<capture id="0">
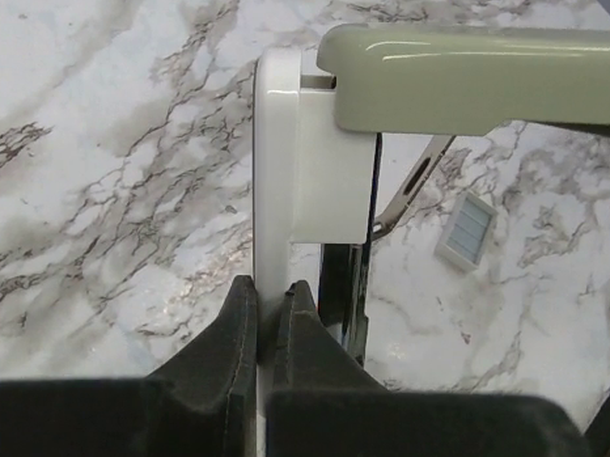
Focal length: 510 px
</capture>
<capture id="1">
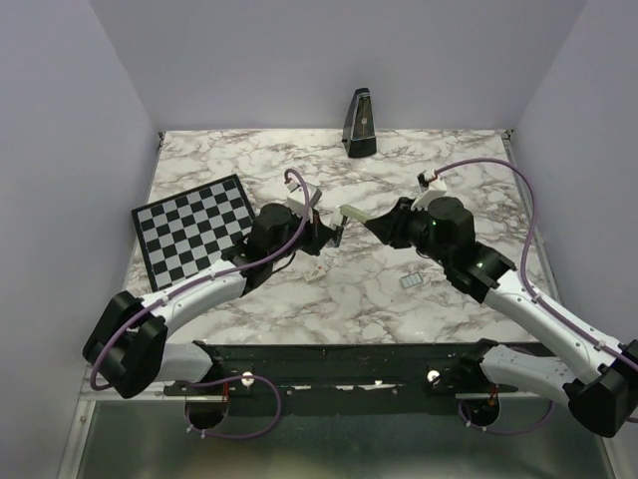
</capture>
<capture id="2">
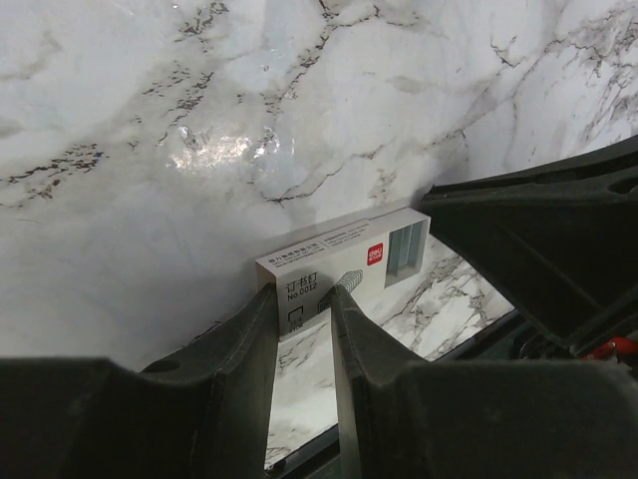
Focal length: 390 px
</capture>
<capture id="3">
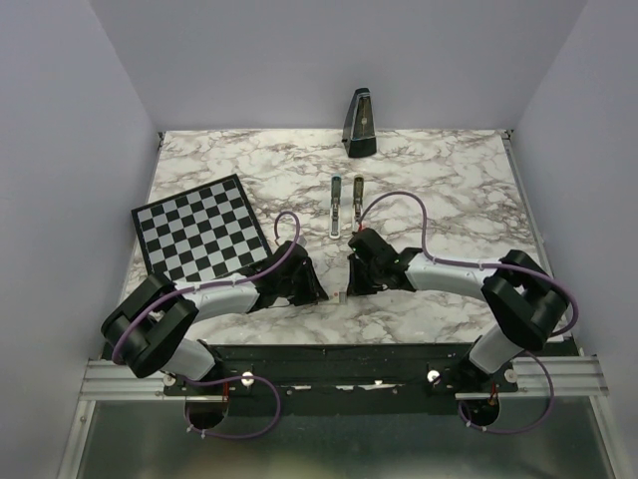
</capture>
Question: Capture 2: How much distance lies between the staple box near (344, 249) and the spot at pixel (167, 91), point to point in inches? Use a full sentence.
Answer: The actual distance between the staple box near (344, 249) and the spot at pixel (167, 91) is close to 3.1 inches.

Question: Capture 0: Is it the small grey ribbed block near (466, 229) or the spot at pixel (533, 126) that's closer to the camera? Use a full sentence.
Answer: Of the two, the small grey ribbed block near (466, 229) and the spot at pixel (533, 126), the one nearest the camera is the small grey ribbed block near (466, 229).

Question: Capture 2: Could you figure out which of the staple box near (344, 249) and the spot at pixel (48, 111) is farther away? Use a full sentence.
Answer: Of the staple box near (344, 249) and the spot at pixel (48, 111), the more distant from the viewpoint is the staple box near (344, 249).

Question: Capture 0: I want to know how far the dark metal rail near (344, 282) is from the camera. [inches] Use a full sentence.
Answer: The depth of the dark metal rail near (344, 282) is 5.3 inches.

